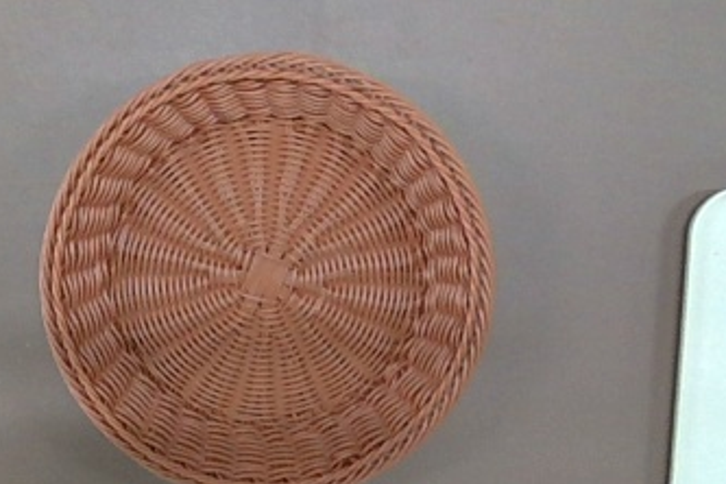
The real-world width of the basket is close to 0.291 metres.
The z-distance from the camera to the basket is 0.586 metres.
